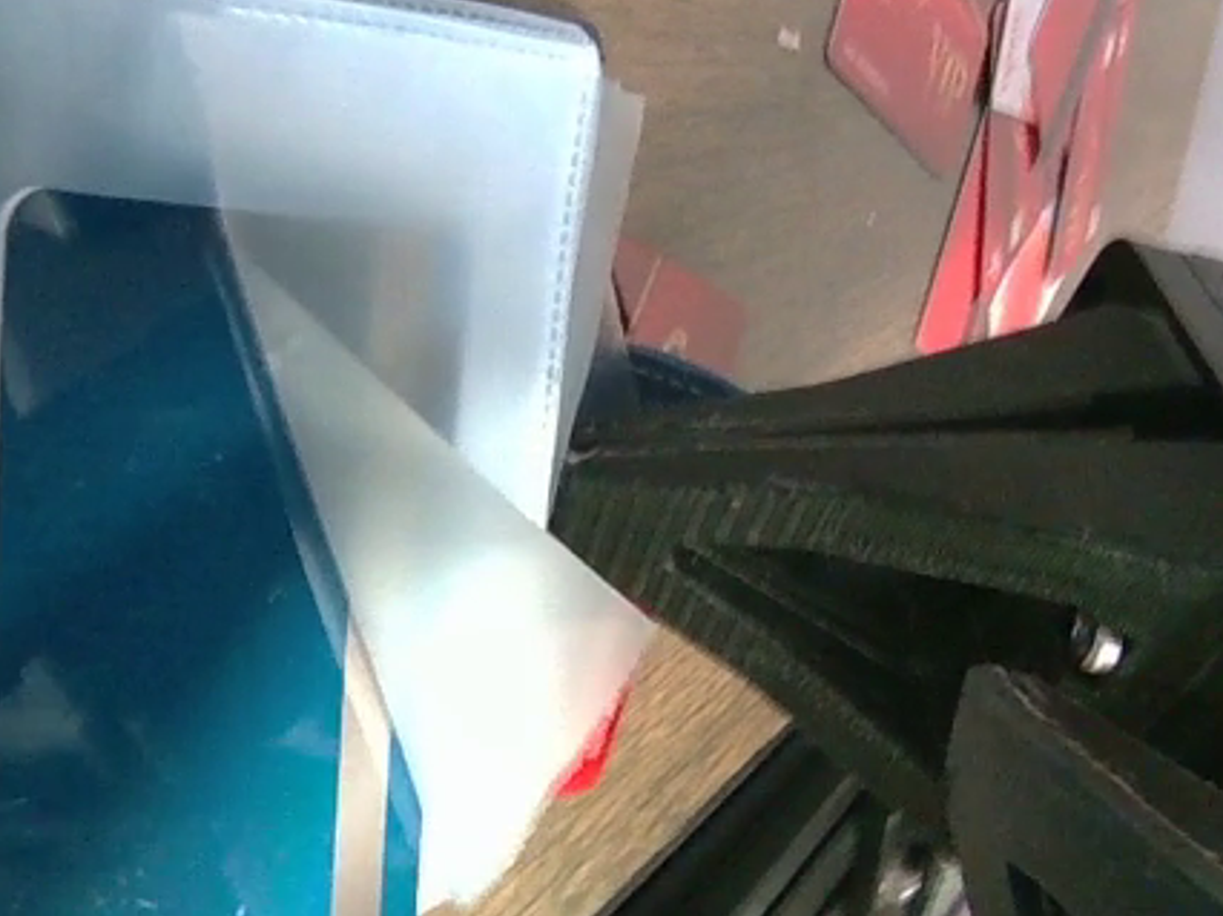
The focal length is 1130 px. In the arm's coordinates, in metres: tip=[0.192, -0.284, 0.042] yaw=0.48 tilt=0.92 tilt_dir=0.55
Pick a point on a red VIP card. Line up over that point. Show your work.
Red VIP card: at (1103, 87)
Where the gripper would land: (251, 588)
Offset right in the picture: about 0.347 m
Offset up in the picture: about 0.004 m
Picture right, in the arm's axes = (cos(yaw), sin(yaw)) = (cos(0.48), sin(0.48)) = (0.887, 0.462)
Picture up, in the arm's axes = (-sin(yaw), cos(yaw)) = (-0.462, 0.887)
Move = offset right * picture right + offset up * picture up = 0.347 * (0.887, 0.462) + 0.004 * (-0.462, 0.887) = (0.306, 0.164) m
New position = tip + move = (0.192, -0.284) + (0.306, 0.164) = (0.498, -0.120) m
Length of the move = sqrt(0.306^2 + 0.164^2) = 0.347 m
Lined up before moving (within 0.02 m)? 0.347 >= 0.02, so no
